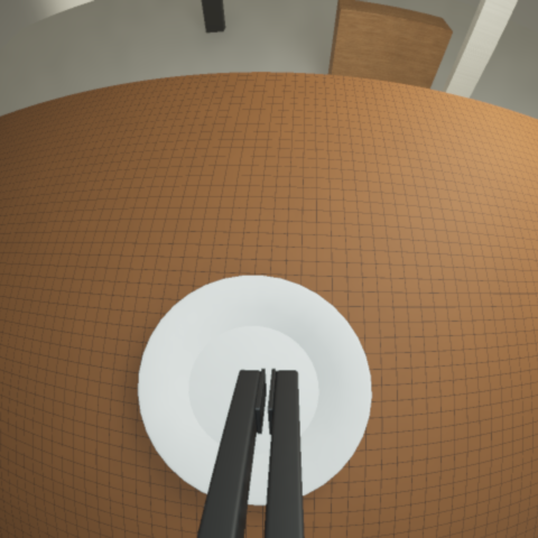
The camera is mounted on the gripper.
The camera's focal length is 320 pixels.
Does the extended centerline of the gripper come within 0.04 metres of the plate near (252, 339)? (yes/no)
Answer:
No
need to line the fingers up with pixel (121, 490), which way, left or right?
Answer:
My answer: left.
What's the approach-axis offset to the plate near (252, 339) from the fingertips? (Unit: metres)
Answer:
The plate near (252, 339) is 0.153 metres ahead.
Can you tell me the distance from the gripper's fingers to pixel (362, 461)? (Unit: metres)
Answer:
I estimate 0.194 metres.
